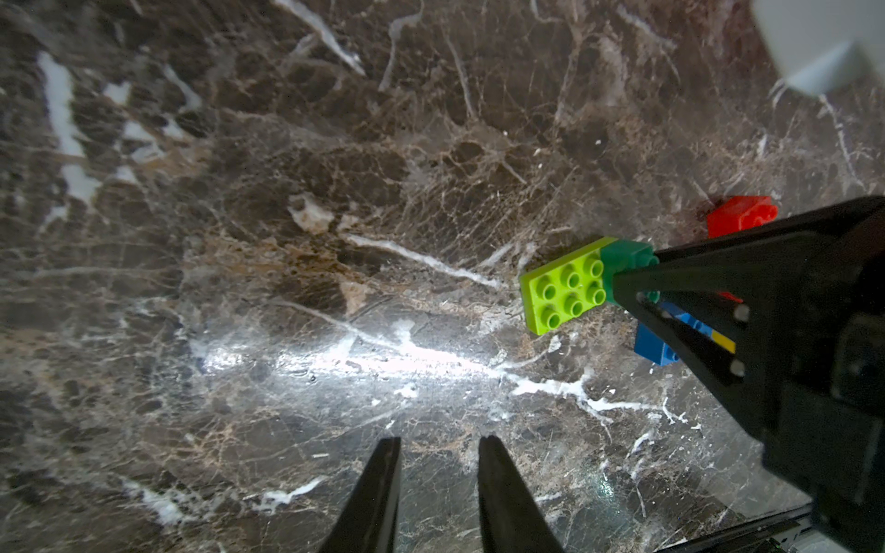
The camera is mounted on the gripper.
The lime brick near (560, 289) is the target. How far do I shift sideways and vertically to align (centimeters)? A rough figure will do. Count right and up as positive.
Answer:
7, 1
tcp to the lime brick near (560, 289) along the approach axis, how far
Use centimeters. A rough figure will do.
Answer:
8
